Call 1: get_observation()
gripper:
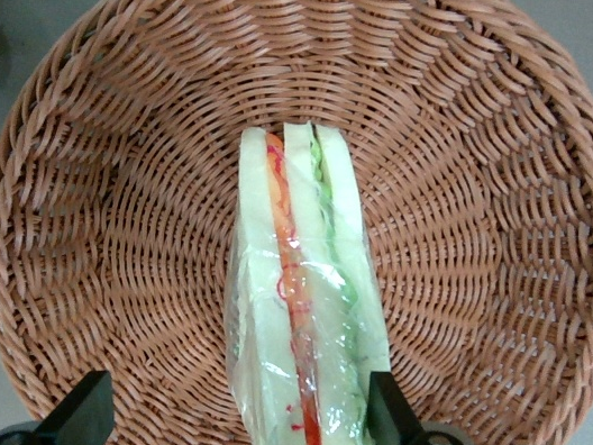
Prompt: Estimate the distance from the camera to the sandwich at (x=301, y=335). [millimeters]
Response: ~148 mm

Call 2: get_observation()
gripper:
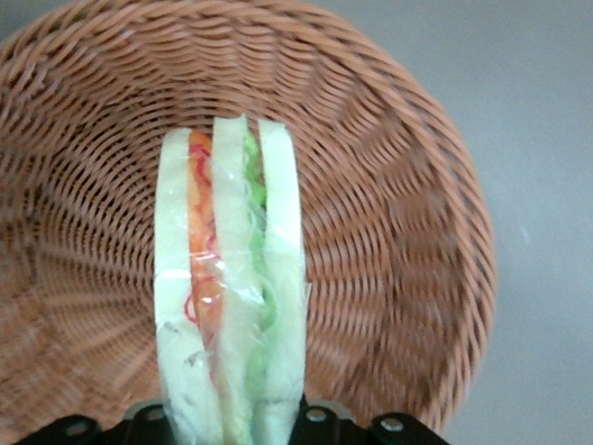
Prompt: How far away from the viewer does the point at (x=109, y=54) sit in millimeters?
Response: ~204 mm

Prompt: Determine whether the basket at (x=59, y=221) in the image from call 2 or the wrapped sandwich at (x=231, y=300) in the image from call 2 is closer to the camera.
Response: the wrapped sandwich

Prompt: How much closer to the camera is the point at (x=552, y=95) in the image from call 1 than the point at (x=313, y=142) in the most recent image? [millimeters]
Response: 56 mm

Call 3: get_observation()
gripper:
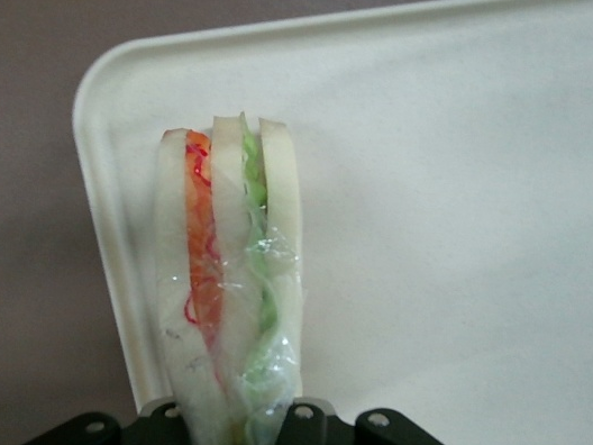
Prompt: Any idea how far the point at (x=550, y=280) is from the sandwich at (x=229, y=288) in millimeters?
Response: ~175 mm

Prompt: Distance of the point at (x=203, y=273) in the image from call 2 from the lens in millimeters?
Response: ~117 mm

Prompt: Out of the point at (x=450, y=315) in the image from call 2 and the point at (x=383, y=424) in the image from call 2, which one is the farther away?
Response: the point at (x=450, y=315) in the image from call 2

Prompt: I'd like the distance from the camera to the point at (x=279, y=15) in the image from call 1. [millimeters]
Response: ~196 mm

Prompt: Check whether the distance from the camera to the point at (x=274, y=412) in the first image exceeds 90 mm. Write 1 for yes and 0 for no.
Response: 1

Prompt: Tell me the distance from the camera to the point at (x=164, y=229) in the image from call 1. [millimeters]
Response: ~233 mm

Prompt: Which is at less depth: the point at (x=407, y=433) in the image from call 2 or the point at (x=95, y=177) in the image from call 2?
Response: the point at (x=407, y=433) in the image from call 2

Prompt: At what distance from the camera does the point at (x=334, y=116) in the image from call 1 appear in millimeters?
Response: ~223 mm

